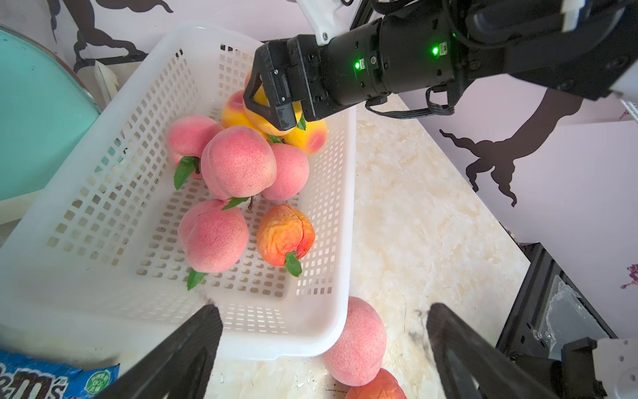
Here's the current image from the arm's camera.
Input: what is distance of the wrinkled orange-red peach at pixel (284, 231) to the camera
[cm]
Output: Roughly 25.8 cm.
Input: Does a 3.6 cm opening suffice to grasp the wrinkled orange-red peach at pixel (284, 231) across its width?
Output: Nope.
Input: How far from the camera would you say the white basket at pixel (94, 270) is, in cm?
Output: Roughly 20.3 cm.
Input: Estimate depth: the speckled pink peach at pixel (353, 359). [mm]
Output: Roughly 231 mm.
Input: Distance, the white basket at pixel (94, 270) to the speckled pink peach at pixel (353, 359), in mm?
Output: Roughly 260 mm.
